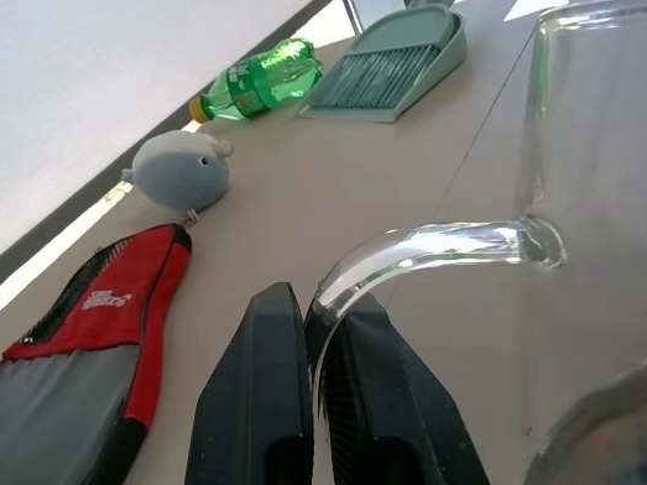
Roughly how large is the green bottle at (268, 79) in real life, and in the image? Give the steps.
True span ~ 15.9 cm
Edge pixels: (192, 114), (316, 58)
Span in pixels = sqrt((316 - 192)**2 + (114 - 58)**2) = 136 px
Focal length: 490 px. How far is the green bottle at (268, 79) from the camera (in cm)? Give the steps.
Depth = focal length * true span / span in pixels = 490 * 15.9 / 136 = 57.3 cm
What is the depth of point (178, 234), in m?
0.371
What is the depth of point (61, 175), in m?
0.675
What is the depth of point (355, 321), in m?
0.078
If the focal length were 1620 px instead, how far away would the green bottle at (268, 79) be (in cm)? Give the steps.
Depth = focal length * true span / span in pixels = 1620 * 15.9 / 136 = 189.4 cm
